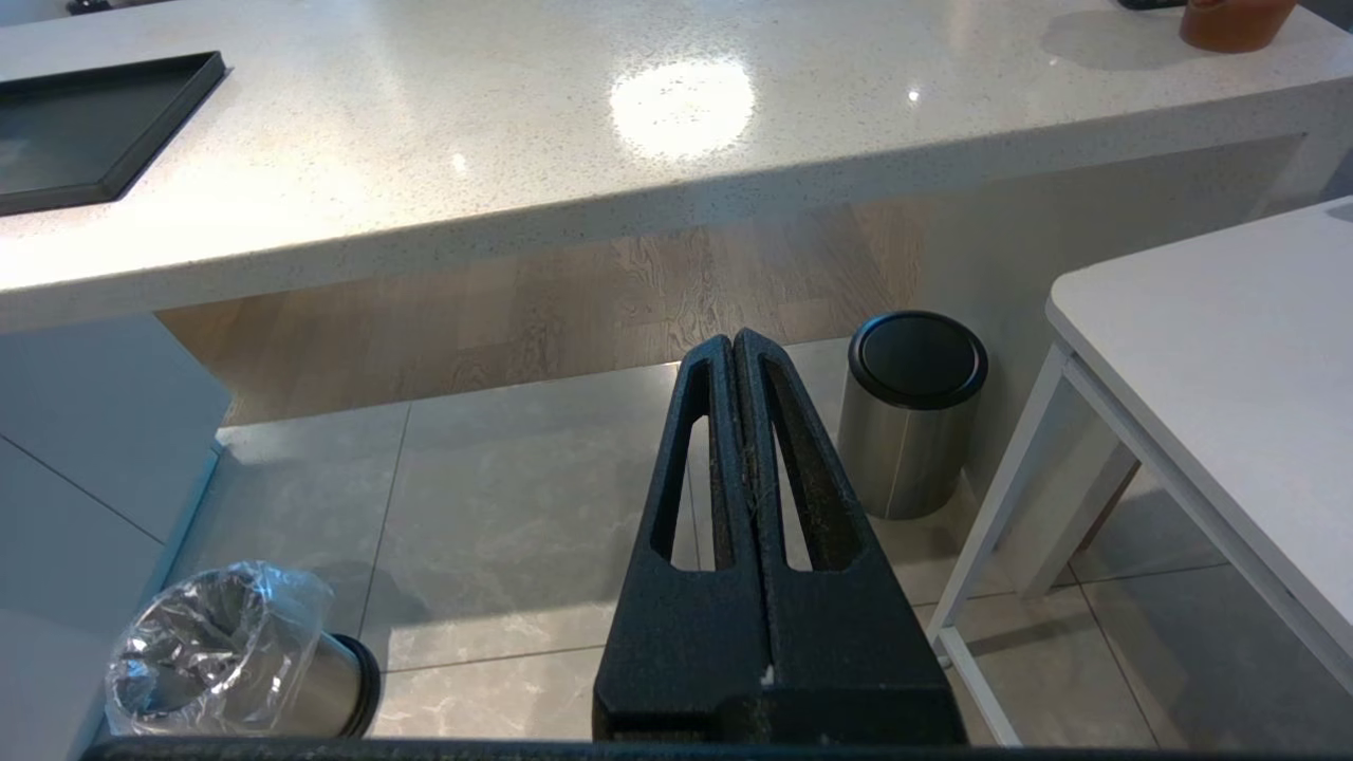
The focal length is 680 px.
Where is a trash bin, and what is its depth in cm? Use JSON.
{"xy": [918, 355], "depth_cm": 104.2}
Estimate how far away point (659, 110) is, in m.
0.540
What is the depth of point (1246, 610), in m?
1.033
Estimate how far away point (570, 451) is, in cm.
136.2
